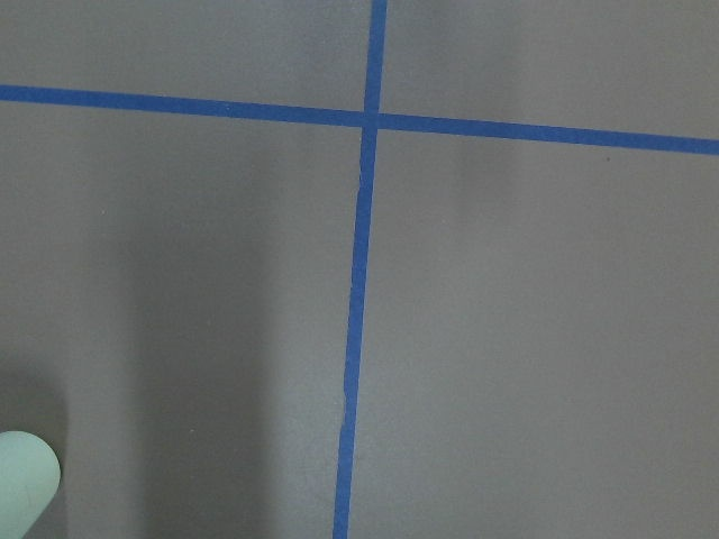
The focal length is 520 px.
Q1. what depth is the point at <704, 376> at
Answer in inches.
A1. It's about 14.3 inches away.

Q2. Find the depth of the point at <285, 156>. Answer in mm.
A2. Its depth is about 343 millimeters.

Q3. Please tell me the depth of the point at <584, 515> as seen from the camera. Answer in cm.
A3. About 36.7 centimeters from the camera.

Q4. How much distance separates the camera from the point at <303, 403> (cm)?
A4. 35.4 centimeters.

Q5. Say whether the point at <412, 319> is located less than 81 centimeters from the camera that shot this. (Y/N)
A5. Y

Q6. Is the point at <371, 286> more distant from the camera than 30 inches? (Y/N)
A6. N

